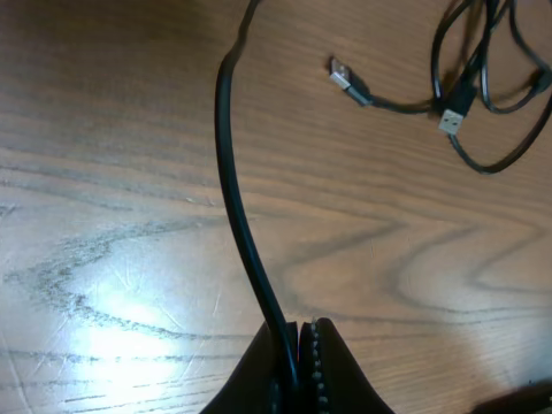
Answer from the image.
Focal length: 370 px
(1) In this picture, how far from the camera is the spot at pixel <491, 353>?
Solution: About 35.6cm.
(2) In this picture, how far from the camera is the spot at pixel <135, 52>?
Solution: About 16.1cm.
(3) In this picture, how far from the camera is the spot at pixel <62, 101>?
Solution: About 15.5cm.
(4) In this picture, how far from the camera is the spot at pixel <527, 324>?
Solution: About 37.3cm.
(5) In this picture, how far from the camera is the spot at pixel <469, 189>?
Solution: About 27.8cm.
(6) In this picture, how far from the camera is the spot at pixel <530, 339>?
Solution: About 38.6cm.
